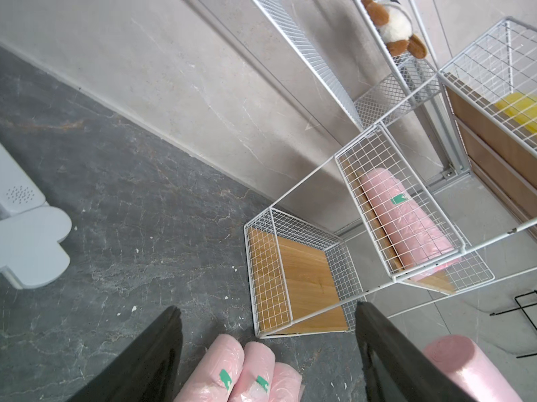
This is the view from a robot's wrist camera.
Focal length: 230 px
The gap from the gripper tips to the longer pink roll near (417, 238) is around 23.1cm.
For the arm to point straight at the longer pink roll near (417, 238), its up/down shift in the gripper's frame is 7.0cm down.
